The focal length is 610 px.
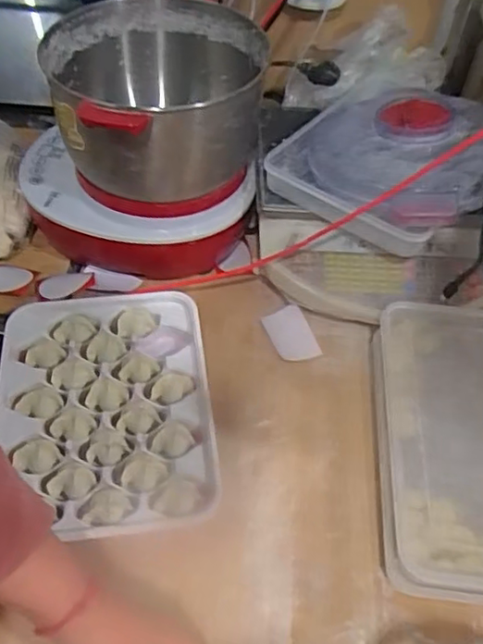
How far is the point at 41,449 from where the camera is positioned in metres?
0.62

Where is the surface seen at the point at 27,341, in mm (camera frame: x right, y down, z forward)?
(-246, 23, 700)

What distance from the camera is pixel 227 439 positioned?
2.195 feet

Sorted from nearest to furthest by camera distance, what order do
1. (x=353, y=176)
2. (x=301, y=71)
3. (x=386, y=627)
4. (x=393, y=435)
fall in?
(x=386, y=627) < (x=393, y=435) < (x=353, y=176) < (x=301, y=71)

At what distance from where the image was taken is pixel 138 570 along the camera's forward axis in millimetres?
575

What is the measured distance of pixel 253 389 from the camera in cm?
70.1

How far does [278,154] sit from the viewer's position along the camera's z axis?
77.1cm

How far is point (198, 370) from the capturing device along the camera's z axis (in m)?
0.68

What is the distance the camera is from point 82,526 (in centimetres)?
56.3

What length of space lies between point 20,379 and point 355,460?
0.37m

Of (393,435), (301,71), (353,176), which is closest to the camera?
(393,435)

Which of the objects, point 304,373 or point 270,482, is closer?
point 270,482

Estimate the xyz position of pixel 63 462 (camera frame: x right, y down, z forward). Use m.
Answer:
(-0.178, 0.140, 0.614)

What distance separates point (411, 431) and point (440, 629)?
173mm

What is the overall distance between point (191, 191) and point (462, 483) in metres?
0.41

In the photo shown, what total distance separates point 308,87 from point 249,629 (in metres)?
0.68

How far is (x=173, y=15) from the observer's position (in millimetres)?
746

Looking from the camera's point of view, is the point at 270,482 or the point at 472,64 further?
the point at 472,64

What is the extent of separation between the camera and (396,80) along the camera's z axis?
0.85m

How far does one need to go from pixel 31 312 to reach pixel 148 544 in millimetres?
300

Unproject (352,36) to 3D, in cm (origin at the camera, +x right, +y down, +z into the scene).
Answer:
(15.4, -39.4, 83.4)

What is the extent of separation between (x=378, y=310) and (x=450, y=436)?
170mm

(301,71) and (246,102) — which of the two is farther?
(301,71)
